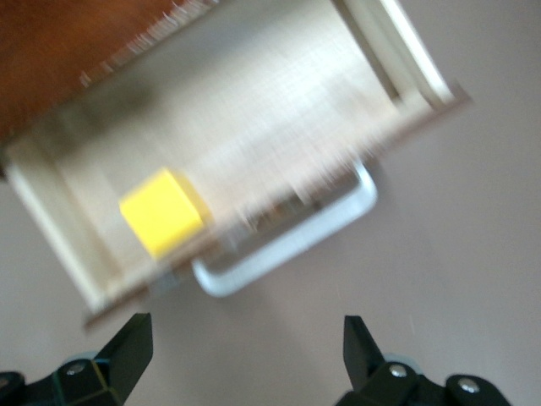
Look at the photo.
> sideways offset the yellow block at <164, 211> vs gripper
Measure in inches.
2.9 in to the left
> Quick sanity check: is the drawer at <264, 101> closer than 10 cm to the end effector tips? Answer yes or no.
no
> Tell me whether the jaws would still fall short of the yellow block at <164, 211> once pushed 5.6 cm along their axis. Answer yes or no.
yes
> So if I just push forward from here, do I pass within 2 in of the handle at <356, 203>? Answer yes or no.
no
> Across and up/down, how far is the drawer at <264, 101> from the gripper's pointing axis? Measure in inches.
0.2 in to the right, then 5.4 in up
